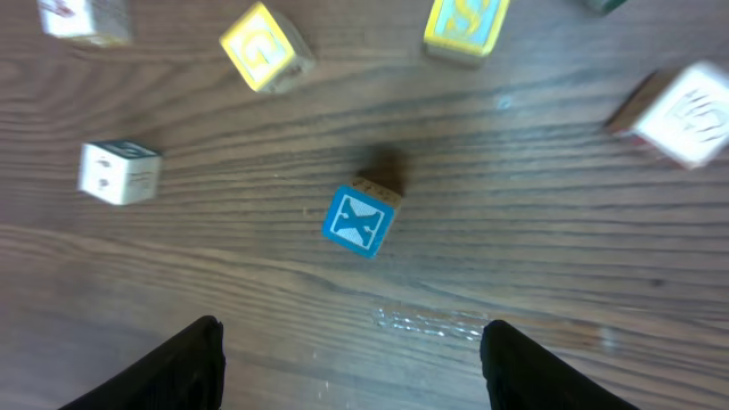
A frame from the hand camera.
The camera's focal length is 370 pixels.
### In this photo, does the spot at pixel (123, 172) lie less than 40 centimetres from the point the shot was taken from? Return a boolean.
True

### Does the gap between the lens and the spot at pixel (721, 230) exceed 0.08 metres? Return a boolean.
True

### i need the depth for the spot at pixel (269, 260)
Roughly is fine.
Roughly 24 centimetres.

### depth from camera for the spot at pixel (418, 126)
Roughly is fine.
Roughly 20 centimetres.

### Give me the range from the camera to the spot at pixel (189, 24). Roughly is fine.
Roughly 22 centimetres.

